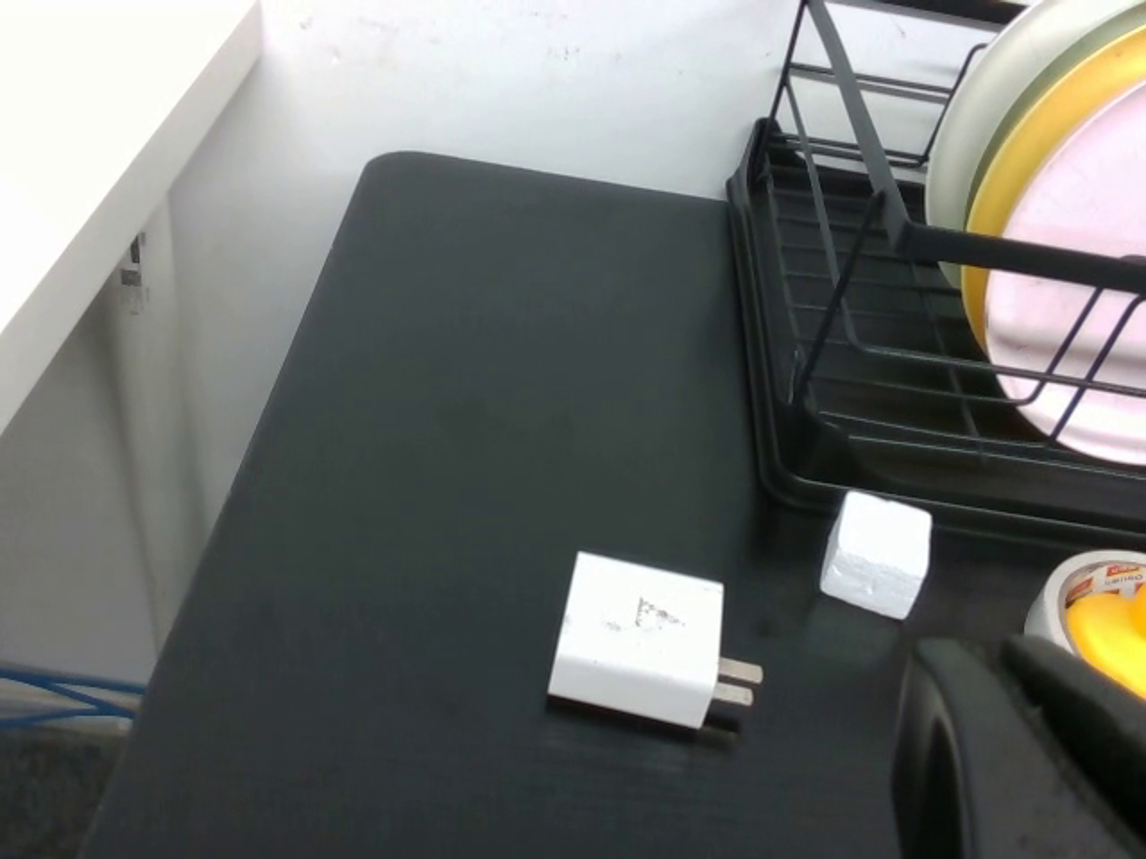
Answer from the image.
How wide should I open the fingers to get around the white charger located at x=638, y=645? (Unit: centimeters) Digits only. 5.0
